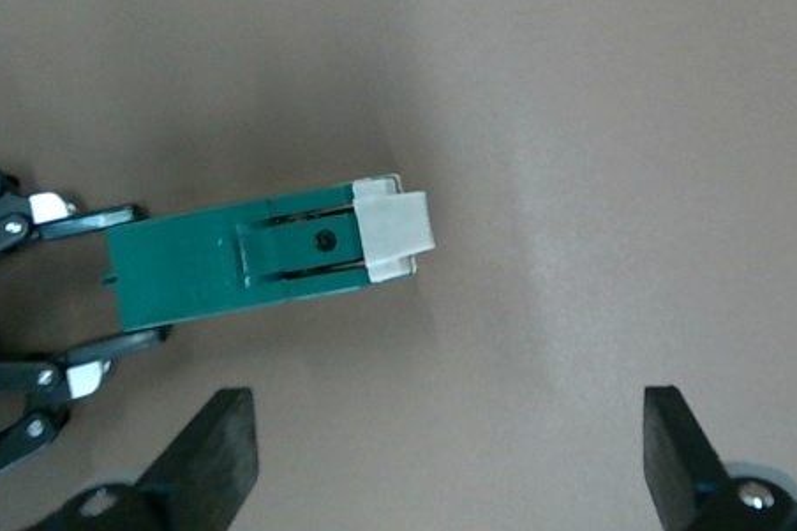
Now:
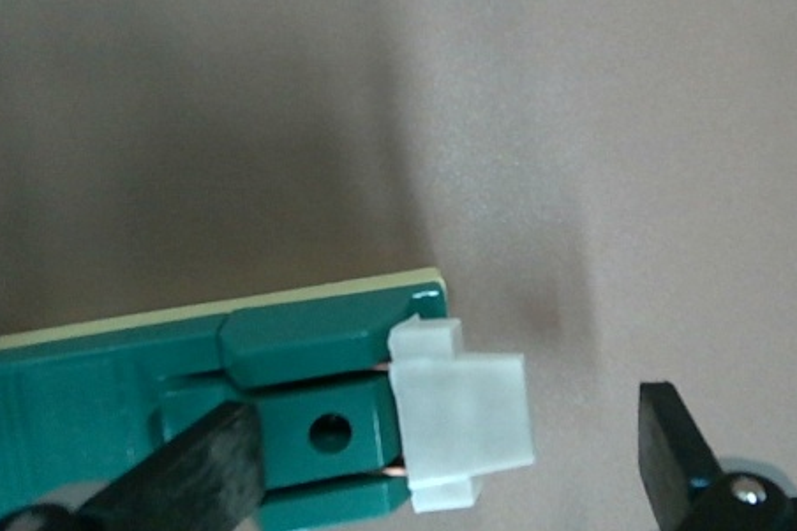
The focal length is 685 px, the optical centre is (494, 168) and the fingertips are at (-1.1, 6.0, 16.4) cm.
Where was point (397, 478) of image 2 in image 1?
[362, 266]
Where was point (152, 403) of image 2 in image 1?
[234, 237]
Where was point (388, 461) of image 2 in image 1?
[357, 256]
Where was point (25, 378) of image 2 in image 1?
[169, 225]
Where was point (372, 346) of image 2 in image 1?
[346, 193]
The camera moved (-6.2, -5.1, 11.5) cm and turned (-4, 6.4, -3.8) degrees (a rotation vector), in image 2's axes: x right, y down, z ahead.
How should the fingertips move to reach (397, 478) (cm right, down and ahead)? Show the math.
In image 1: (362, 266)
Lens distortion: small
With the camera's turn undone = (362, 266) rotated by (4, -6.4, 3.8) degrees = (277, 208)
Disparity in y = 208 - 478 = -270 px
Pixels from centre = 208 - 168 = 40 px
Depth = (focal length * move down - pixels from centre * move ahead) / disparity = (685 * (-5.1) - 40 * 11.5) / (-270) = (-3493.5 - 460) / (-270) = -3953.5 / (-270) = 14.6 cm
Right of the camera = (x - centre x) * depth / focal length = (397 - 494) * 14.6 / 685 = -2.1 cm
Down from the camera = (y - centre y) * depth / focal length = (478 - 168) * 14.6 / 685 = 6.6 cm
Offset = (right, down, depth) - fingertips = (-2.1, 6.6, 14.6) - (-1.1, 6.0, 16.4) = (-1.0, 0.6, -1.8) cm
Between the fingers? yes
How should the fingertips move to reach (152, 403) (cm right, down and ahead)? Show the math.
In image 1: (234, 237)
Lens distortion: small
With the camera's turn undone = (234, 237) rotated by (4, -6.4, 3.8) degrees = (141, 170)
Disparity in y = 170 - 403 = -233 px
Pixels from centre = 170 - 168 = 2 px
Depth = (focal length * move down - pixels from centre * move ahead) / disparity = (685 * (-5.1) - 2 * 11.5) / (-233) = (-3493.5 - 23) / (-233) = -3516.5 / (-233) = 15.1 cm
Right of the camera = (x - centre x) * depth / focal length = (152 - 494) * 15.1 / 685 = -7.5 cm
Down from the camera = (y - centre y) * depth / focal length = (403 - 168) * 15.1 / 685 = 5.2 cm
Offset = (right, down, depth) - fingertips = (-7.5, 5.2, 15.1) - (-1.1, 6.0, 16.4) = (-6.4, -0.8, -1.3) cm
Between the fingers? no
